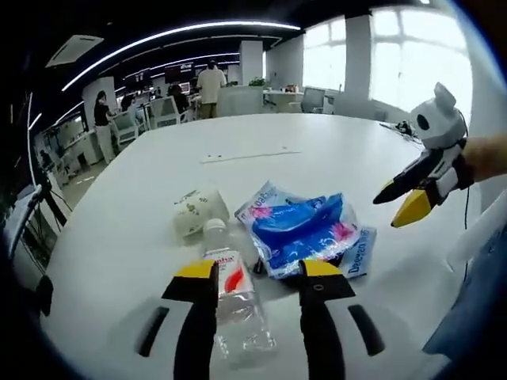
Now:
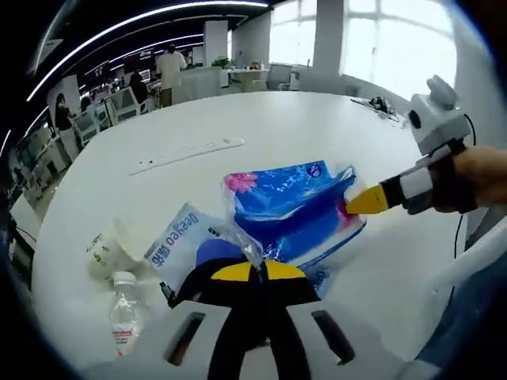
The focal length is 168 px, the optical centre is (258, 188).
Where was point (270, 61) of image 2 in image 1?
[304, 84]
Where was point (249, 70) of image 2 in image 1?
[284, 92]
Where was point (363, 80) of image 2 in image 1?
[390, 105]
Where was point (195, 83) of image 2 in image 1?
[235, 100]
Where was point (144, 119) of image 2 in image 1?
[198, 124]
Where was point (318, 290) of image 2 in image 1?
[366, 241]
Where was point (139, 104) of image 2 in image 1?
[180, 114]
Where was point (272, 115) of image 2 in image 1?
[316, 133]
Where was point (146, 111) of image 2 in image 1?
[186, 121]
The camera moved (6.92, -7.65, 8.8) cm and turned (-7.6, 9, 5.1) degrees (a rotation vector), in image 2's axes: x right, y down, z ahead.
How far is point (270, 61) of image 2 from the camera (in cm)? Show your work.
Match in image 1: (304, 84)
Lens distortion: too large to triangulate
Estimated depth ≈ 345.3 cm
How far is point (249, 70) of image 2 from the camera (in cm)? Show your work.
Match in image 1: (284, 92)
Lens distortion: too large to triangulate
Estimated depth ≈ 272.7 cm
